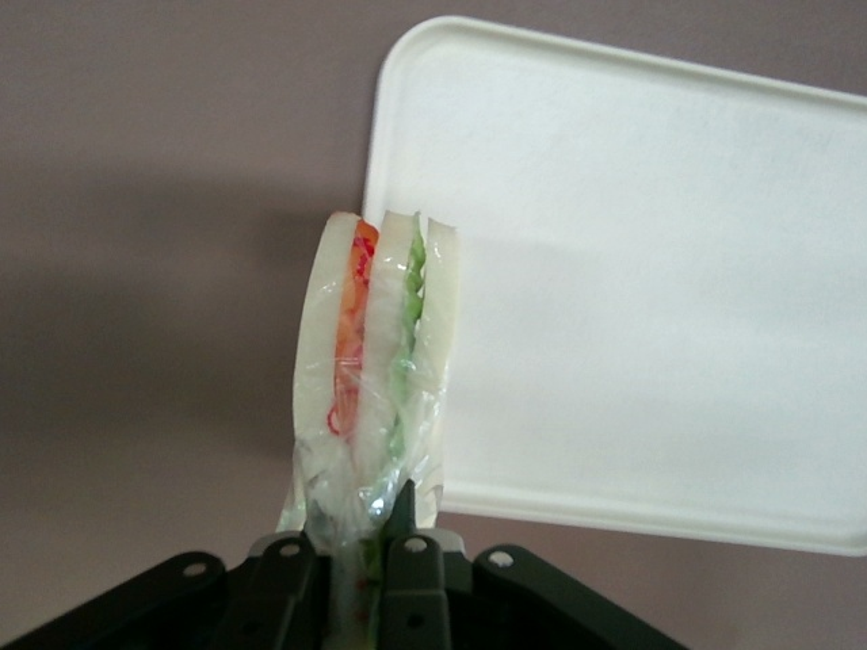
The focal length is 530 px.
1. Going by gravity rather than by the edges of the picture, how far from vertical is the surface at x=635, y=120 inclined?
89 degrees
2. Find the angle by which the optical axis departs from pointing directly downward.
18 degrees
